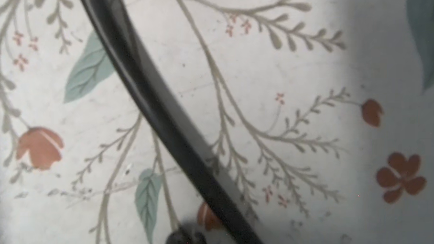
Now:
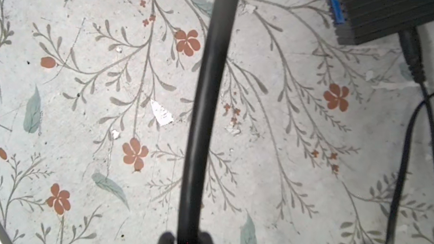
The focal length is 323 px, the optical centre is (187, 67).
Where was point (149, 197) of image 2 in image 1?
out of view
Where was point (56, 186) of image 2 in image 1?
out of view
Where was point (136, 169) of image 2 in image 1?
out of view
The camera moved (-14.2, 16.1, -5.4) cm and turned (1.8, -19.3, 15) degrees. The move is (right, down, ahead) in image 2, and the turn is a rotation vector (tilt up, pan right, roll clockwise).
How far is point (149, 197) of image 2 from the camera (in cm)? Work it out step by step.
In image 1: out of view, so can't triangulate
Depth by eye ≈ 20.4 cm
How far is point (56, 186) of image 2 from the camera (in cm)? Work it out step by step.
In image 1: out of view, so can't triangulate
Depth by eye ≈ 21.6 cm
